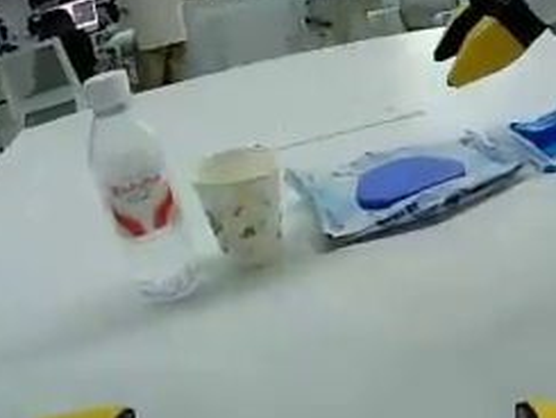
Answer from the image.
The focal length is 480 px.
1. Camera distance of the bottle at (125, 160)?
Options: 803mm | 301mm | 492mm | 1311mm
301mm
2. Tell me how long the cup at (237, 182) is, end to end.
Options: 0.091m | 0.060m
0.091m
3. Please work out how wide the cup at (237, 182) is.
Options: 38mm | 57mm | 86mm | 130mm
57mm
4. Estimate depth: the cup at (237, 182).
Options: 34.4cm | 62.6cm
34.4cm
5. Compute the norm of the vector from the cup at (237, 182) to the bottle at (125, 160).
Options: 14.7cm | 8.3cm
8.3cm
